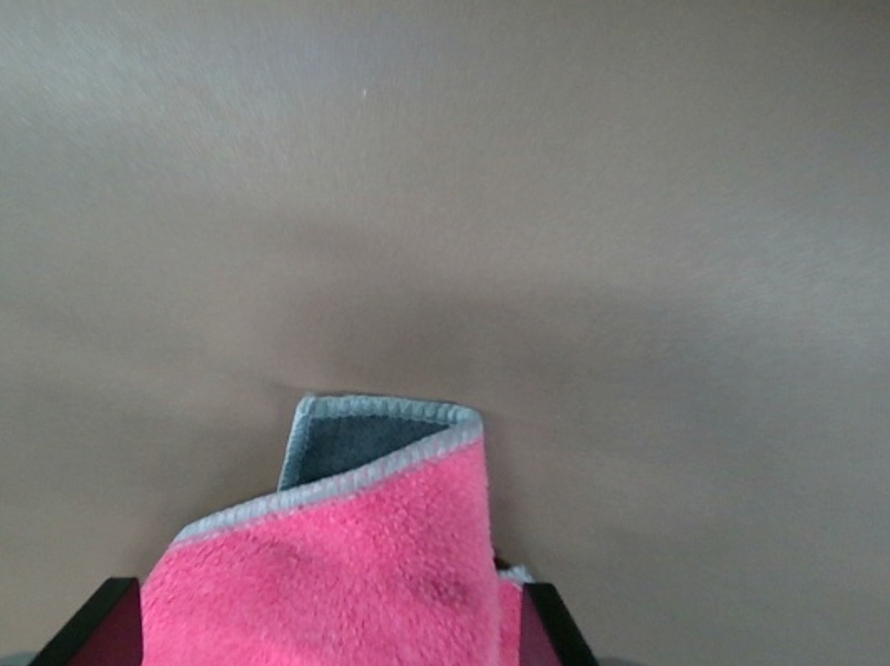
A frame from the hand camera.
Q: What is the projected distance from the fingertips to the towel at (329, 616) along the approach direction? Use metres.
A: about 0.020m
